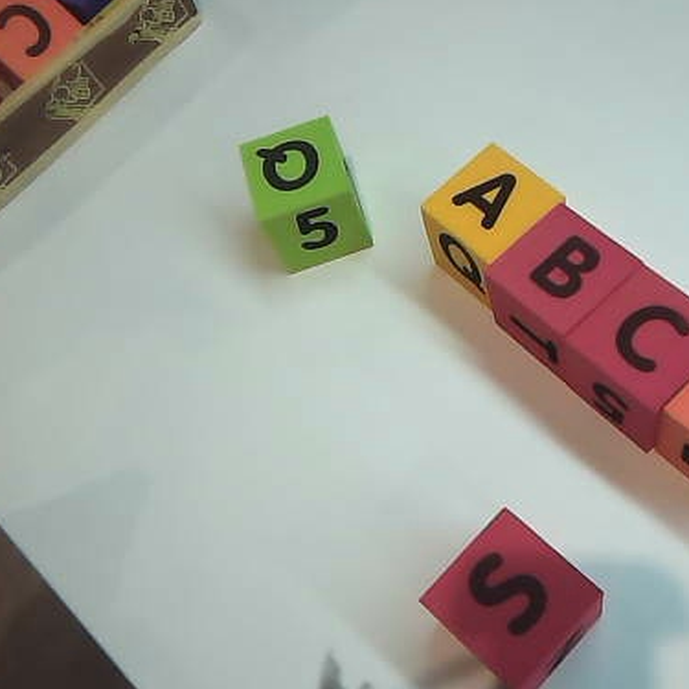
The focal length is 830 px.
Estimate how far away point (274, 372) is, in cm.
43.6
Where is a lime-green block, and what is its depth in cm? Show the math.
Position in the image: (304, 190)
Endpoints: (283, 131), (326, 261)
Size in the image = sqrt((326 - 283)^2 + (261 - 131)^2) = 137 px
True size ≈ 7.0 cm
Depth = focal length * true size / size in the image = 830 * 7.0 / 137 = 42.4 cm
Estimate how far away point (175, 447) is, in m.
0.428
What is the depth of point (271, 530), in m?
0.401
